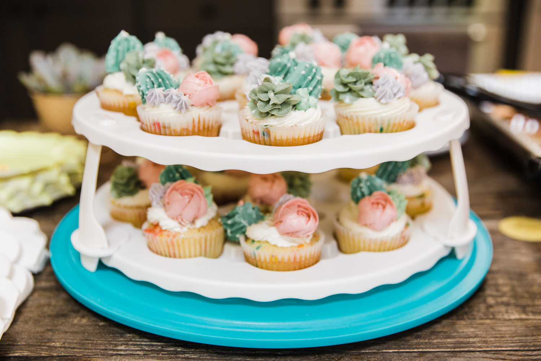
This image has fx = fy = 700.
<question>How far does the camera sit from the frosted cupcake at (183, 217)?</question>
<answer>I'd say 25 in.</answer>
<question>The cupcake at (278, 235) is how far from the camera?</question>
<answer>Approximately 24 in.</answer>
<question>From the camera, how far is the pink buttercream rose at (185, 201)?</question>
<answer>Estimated at 25 in.</answer>
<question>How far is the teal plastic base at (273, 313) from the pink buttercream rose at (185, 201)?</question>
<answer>Best guess: 5 in.</answer>
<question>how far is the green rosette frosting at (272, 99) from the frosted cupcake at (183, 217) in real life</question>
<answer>I get 6 in.</answer>
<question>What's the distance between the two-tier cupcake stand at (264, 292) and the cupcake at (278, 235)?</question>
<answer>They're about 2 in apart.</answer>
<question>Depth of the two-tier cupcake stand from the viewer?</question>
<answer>It's about 22 in away.</answer>
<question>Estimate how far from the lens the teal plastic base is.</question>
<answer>The camera is 23 in from the teal plastic base.</answer>
